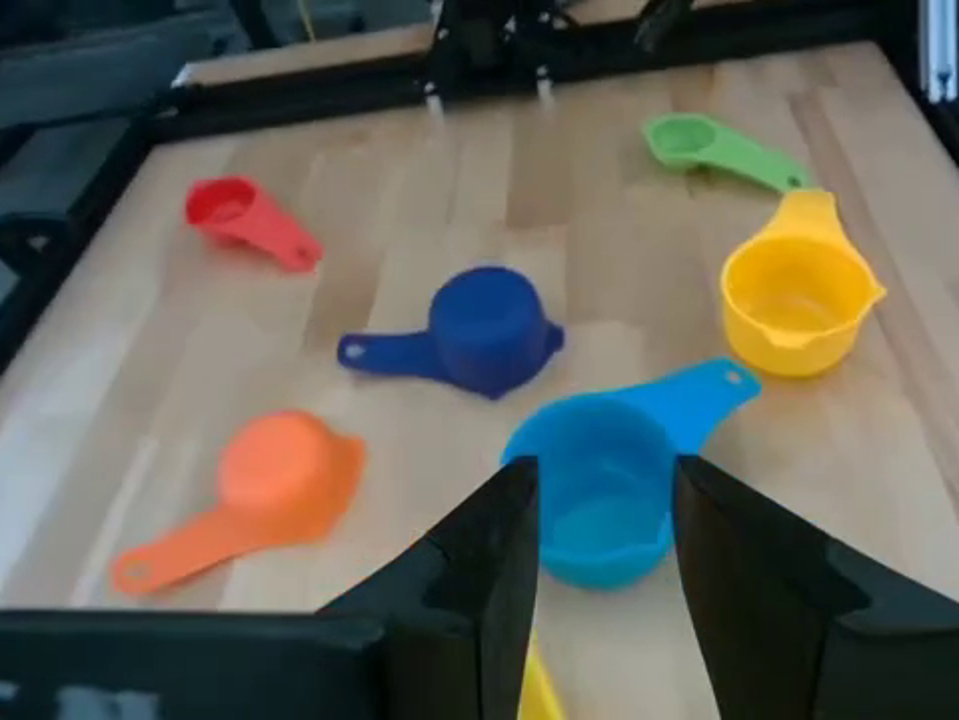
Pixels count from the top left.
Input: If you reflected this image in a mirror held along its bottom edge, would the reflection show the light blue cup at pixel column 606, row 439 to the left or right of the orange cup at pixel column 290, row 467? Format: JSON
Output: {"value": "right"}
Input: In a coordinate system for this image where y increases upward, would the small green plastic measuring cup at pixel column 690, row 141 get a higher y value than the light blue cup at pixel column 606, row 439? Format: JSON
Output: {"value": "yes"}
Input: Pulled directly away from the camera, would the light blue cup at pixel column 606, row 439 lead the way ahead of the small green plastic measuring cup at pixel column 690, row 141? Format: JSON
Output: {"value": "no"}
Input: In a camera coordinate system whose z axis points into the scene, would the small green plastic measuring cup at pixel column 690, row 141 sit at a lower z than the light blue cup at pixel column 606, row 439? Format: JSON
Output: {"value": "no"}
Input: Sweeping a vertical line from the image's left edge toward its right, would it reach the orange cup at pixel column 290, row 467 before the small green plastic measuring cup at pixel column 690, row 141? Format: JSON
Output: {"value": "yes"}
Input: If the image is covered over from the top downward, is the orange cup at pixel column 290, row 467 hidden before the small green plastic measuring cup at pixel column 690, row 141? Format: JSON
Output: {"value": "no"}
